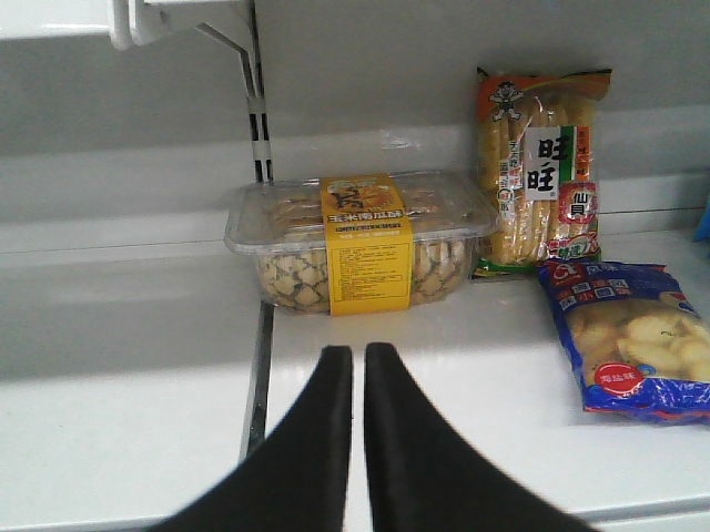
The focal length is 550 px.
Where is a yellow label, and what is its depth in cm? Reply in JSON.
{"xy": [368, 227], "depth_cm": 46.1}
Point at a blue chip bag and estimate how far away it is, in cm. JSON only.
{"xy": [635, 338], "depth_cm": 40.5}
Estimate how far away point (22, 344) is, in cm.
49.6
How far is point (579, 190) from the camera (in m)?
0.538
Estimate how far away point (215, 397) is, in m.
0.424
